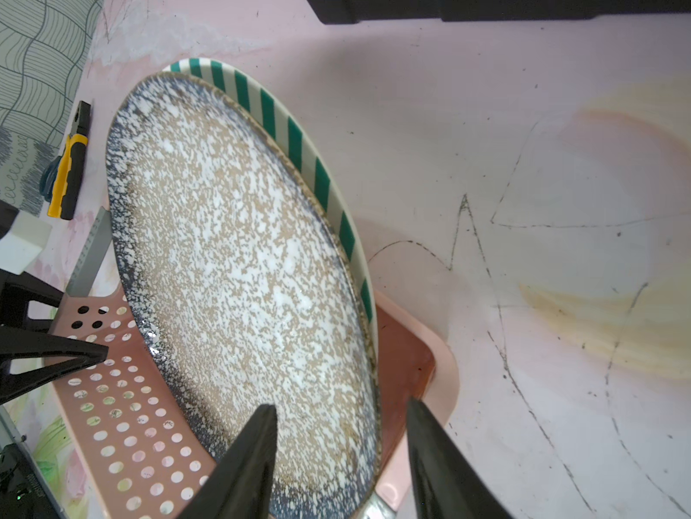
Estimate the true distance between pixel (380,491) and pixel (496,388).
About 3.8in.

Distance of pixel (496,388) from the lens?
About 7.1in.

How far does the camera sit from pixel (144,380)?
About 10.4in.

Estimate the distance from the camera to pixel (158,499).
About 7.8in.

So how far away from us is pixel (426,48) in this picture?
About 9.0in.

